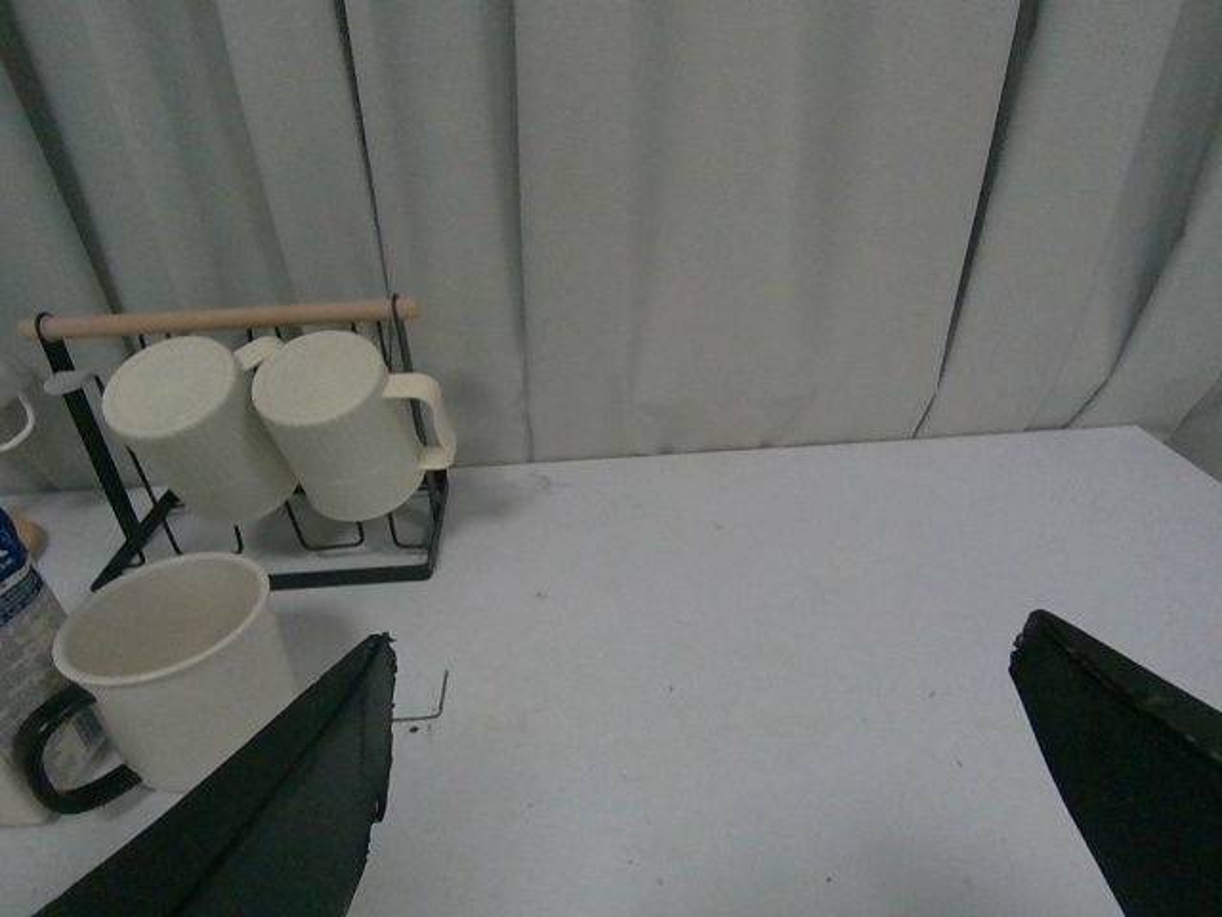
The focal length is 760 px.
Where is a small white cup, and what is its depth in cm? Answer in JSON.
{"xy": [176, 402], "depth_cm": 40.9}
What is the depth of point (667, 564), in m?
0.531
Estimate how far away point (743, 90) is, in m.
0.478
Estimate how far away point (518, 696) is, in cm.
43.1
